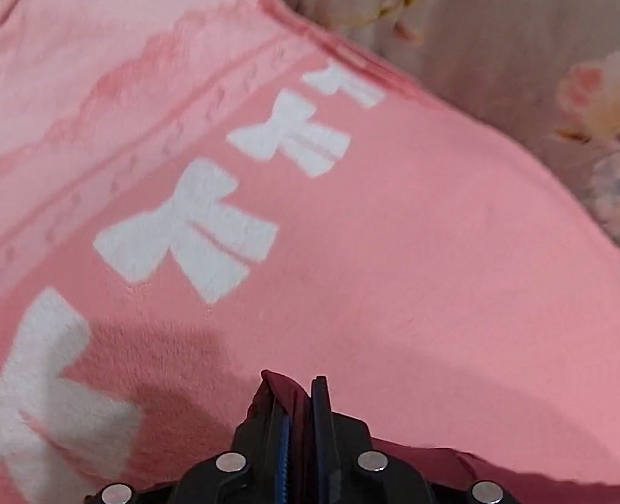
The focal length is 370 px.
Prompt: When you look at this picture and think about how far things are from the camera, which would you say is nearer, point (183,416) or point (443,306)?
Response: point (183,416)

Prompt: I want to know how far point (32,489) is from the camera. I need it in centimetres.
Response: 10.3

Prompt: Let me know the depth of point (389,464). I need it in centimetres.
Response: 7.0

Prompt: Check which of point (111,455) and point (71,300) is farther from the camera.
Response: point (71,300)

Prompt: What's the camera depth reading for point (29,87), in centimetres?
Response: 24.5

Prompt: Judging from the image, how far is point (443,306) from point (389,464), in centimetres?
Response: 22.3

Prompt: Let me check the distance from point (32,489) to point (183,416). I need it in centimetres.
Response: 8.5

